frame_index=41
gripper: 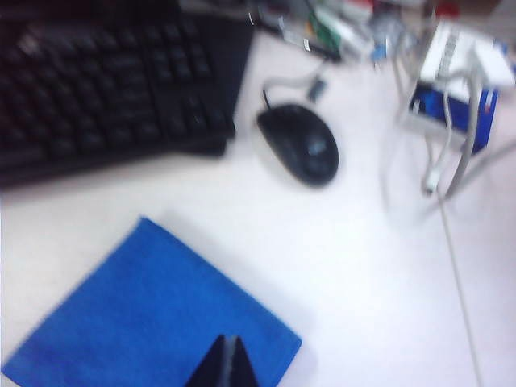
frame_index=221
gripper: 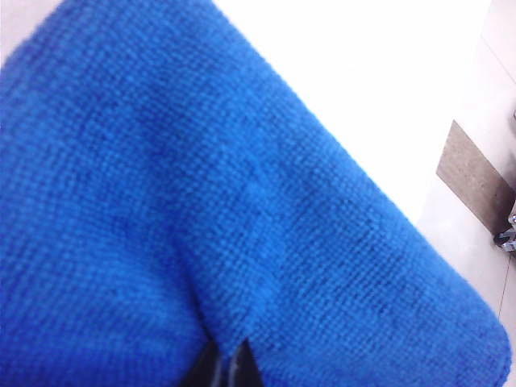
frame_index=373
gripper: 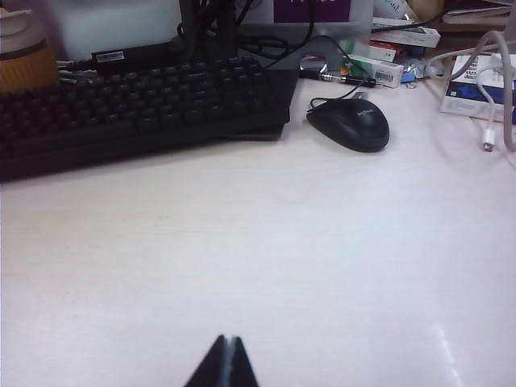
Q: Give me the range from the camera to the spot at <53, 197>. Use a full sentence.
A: The distance from the camera to the spot at <53, 197> comes out to 35.3 cm.
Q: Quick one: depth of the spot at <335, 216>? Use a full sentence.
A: Seen from the camera, the spot at <335, 216> lies at a depth of 31.6 cm.
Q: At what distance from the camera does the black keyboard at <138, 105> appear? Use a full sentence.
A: From the viewpoint of this photo, the black keyboard at <138, 105> is 40.4 cm away.
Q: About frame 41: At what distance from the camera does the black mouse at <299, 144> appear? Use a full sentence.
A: Looking through the camera, the black mouse at <299, 144> is about 35.9 cm away.
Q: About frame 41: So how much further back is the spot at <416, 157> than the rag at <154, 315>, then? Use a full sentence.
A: The range offset of the spot at <416, 157> beyond the rag at <154, 315> is 12.6 cm.
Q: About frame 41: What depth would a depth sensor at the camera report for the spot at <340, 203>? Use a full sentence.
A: The spot at <340, 203> has a depth from the camera of 37.4 cm.
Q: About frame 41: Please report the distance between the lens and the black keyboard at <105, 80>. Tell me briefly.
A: The black keyboard at <105, 80> sits 34.8 cm from the camera.
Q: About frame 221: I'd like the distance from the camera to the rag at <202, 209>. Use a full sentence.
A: The rag at <202, 209> appears at a camera distance of 8.4 cm.
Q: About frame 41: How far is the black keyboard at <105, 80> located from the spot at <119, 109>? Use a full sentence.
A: Measured point to point, the black keyboard at <105, 80> and the spot at <119, 109> are 3.3 cm apart.
